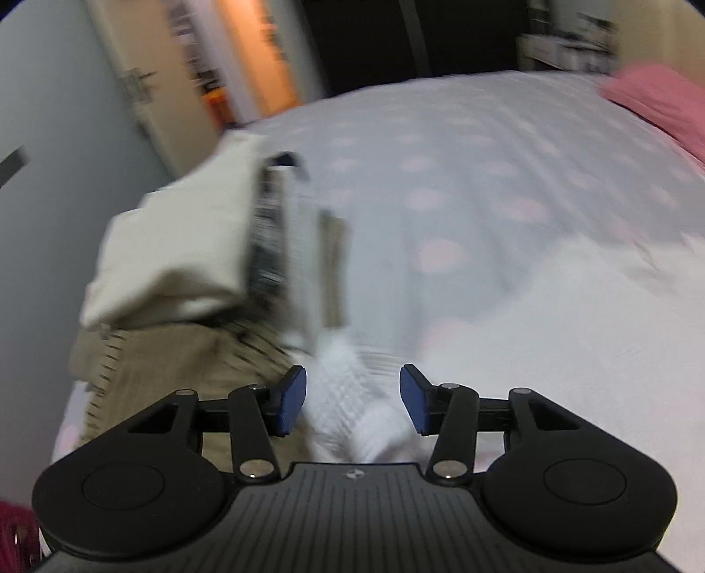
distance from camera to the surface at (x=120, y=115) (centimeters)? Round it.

131 cm

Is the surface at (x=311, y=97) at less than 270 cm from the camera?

yes

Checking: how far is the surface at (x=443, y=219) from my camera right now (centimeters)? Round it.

52 cm

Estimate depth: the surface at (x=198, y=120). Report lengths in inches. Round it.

81 in

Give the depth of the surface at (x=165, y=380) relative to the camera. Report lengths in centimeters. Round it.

23 cm

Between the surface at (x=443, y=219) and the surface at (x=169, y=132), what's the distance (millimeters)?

1982 mm

